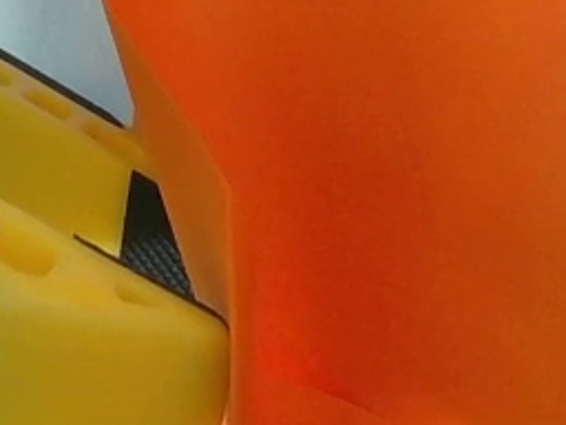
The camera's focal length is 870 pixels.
- Can you tell how far the point at 186,144 is from the camera?
- Roughly 13.9 centimetres.
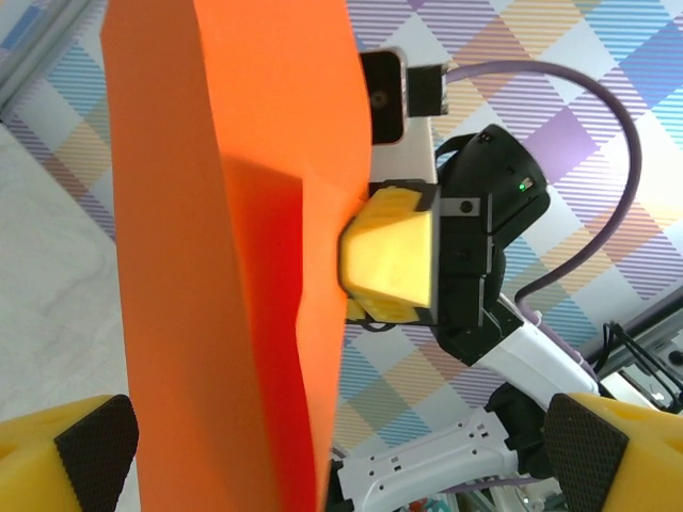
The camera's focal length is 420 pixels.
- Can you tell how far the point at 480,50 is from the camera?
- Roughly 65.1 centimetres.
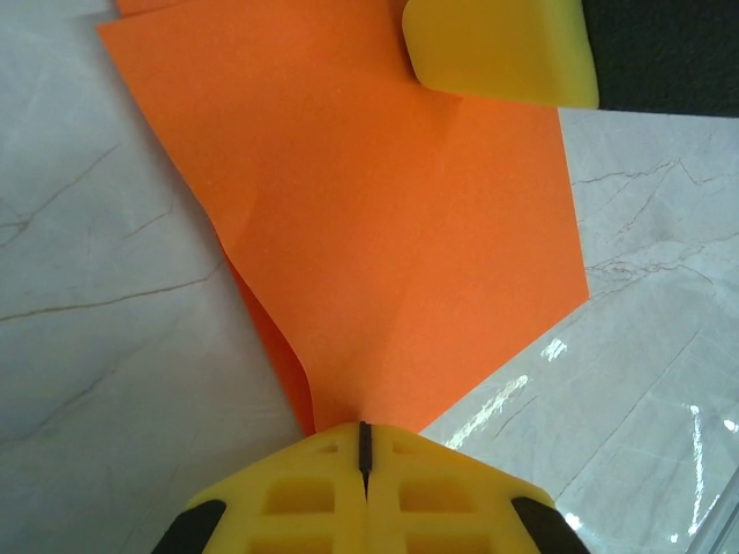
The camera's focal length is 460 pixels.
- Can you tell how far the point at 22,260 is from the camera?
- Roughly 6.2 centimetres.
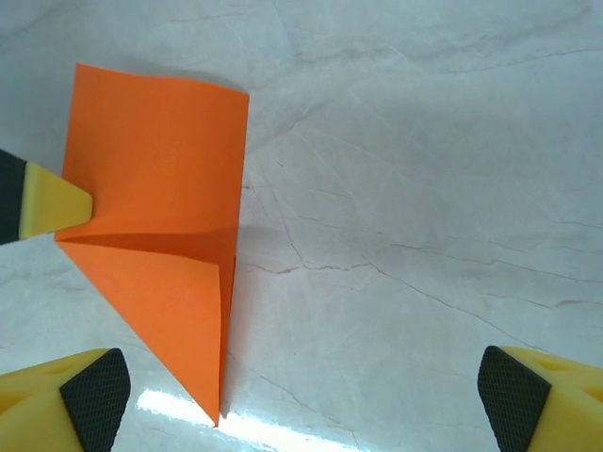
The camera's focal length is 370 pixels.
- Can you tell how far the point at 73,258 is from the camera?
- Roughly 18.9 centimetres.
